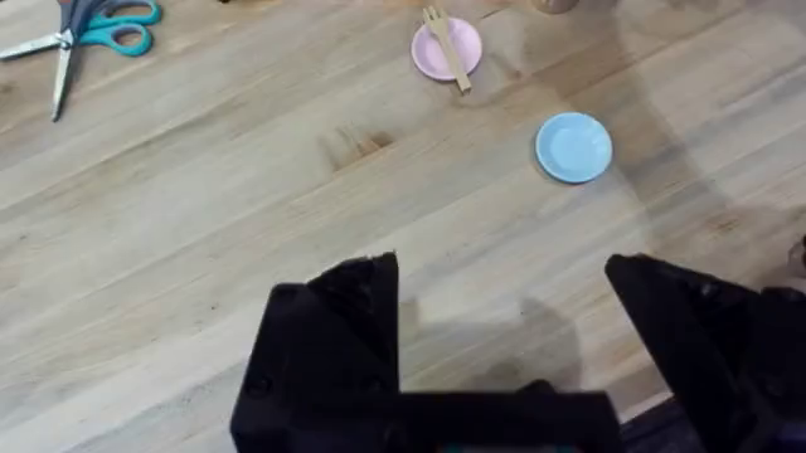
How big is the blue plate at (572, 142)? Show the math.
Real size ≈ 7.9 cm
Opposite edges: (535, 147), (611, 147)
Apparent size = 611 − 535 = 76 px
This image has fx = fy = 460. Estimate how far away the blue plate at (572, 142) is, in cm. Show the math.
Distance = focal length × real size ÷ apparent size = 460 × 7.9 ÷ 76 = 47.8 cm
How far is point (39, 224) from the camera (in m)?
0.507
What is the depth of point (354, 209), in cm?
49.3
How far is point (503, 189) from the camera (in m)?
0.491
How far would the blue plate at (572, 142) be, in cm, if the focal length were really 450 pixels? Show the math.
Distance = focal length × real size ÷ apparent size = 450 × 7.9 ÷ 76 = 46.8 cm
